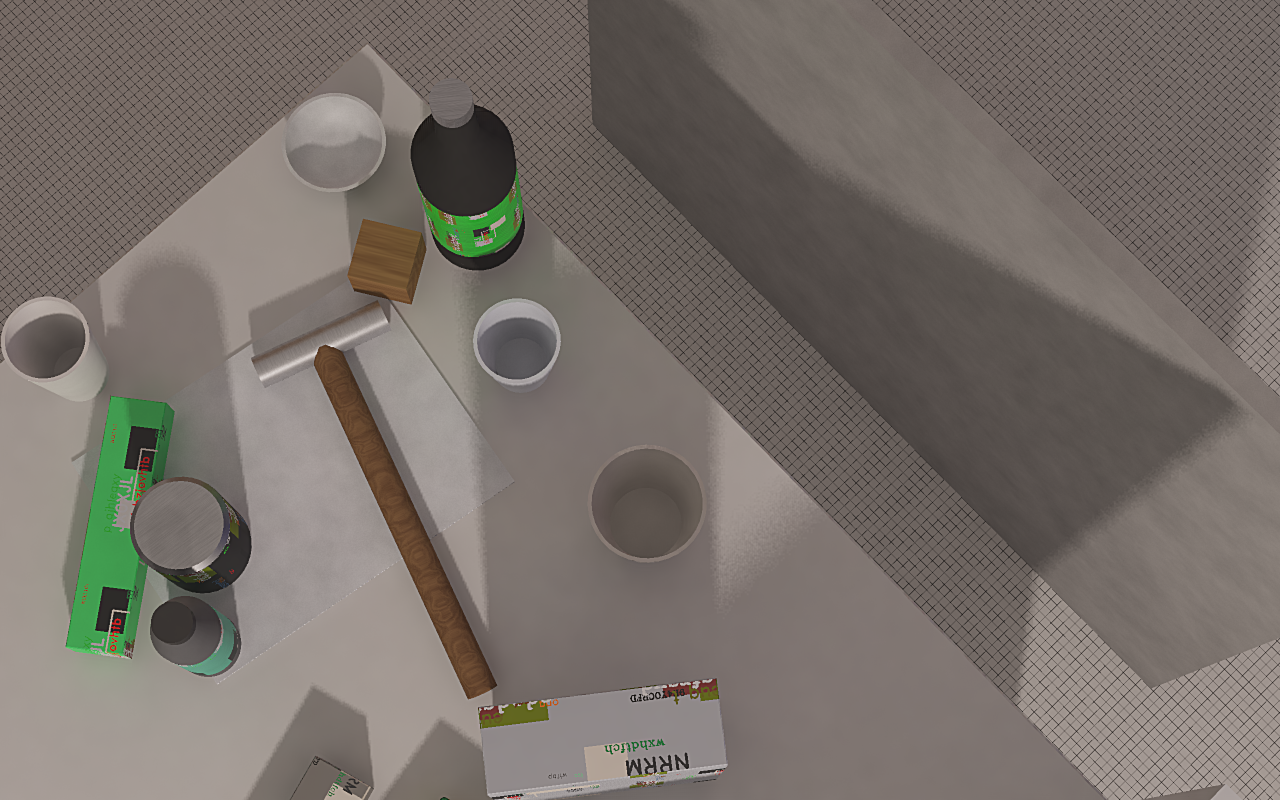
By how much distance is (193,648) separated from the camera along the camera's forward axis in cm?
165.4

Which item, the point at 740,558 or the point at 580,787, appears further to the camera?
the point at 740,558

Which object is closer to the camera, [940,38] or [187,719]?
[187,719]

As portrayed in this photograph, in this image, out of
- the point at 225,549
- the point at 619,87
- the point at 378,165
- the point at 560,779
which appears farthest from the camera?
the point at 619,87

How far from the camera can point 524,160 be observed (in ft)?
8.598

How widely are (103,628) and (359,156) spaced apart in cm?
43.1

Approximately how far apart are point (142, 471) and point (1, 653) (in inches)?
7.10

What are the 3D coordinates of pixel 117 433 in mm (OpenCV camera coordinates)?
(-407, 26, 1774)

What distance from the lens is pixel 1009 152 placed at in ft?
5.583

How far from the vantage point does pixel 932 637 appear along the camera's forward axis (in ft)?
5.847

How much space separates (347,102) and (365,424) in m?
0.269

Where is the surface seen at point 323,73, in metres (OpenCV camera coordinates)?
(-0.367, -0.378, 2.641)

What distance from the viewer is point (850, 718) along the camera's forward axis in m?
1.768

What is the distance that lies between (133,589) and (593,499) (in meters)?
0.362

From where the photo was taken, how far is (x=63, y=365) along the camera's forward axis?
1.820 m

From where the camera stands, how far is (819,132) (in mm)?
1991

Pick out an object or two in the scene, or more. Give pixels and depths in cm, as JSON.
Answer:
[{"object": "bottle", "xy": [468, 179], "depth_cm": 164.2}, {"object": "box", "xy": [603, 741], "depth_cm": 156.2}]

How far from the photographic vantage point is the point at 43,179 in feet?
8.569
